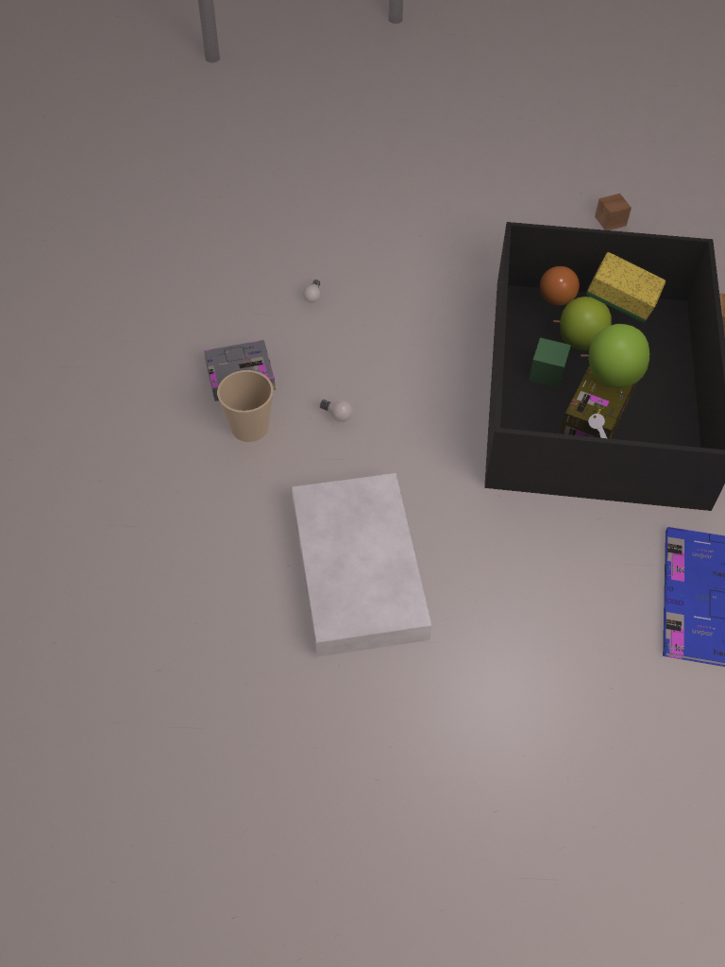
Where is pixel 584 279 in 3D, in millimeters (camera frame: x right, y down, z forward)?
(341, -312, 1579)

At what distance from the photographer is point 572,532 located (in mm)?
1339

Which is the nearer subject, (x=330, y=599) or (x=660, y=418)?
(x=330, y=599)

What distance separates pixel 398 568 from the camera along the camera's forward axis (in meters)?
1.26

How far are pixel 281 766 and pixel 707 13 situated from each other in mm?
1753

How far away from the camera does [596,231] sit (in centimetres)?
150.4

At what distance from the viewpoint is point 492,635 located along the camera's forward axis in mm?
1251

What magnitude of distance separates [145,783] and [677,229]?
119.8 cm

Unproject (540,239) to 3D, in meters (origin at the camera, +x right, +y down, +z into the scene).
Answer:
(0.264, -0.362, 1.526)

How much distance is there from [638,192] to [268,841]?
122.8 centimetres

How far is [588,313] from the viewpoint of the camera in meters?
1.46

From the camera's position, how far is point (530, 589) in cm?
128.8

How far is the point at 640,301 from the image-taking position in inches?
57.04

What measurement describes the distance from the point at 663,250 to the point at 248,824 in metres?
0.99

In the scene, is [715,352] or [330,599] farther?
[715,352]

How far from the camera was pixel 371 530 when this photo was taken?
4.243 feet

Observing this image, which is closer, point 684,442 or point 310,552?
point 310,552
